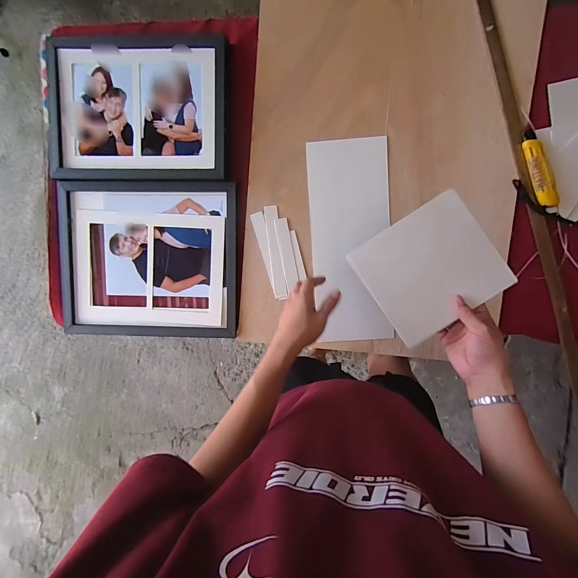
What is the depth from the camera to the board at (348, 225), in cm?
60.5
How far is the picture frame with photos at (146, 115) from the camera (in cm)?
58.4
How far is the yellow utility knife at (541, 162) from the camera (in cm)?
56.3
